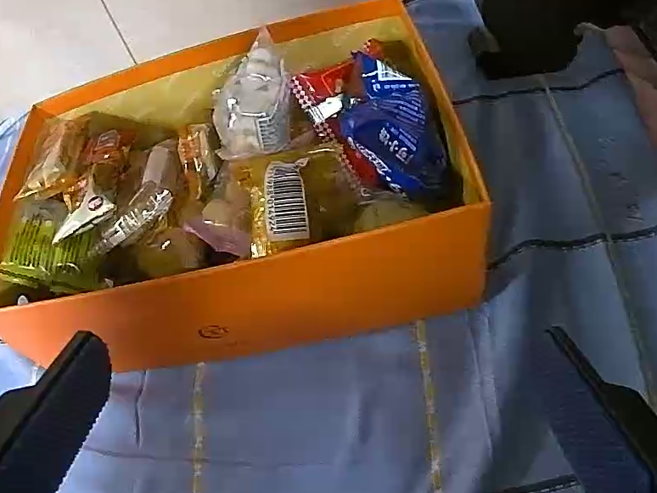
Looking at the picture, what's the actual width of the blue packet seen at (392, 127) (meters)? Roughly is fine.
0.08 m

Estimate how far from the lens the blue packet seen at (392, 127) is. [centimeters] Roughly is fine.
31 cm

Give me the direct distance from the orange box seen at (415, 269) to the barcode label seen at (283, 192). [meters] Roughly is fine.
0.08 m

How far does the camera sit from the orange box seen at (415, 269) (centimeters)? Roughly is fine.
29 cm

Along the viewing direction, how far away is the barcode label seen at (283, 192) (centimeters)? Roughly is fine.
29 cm

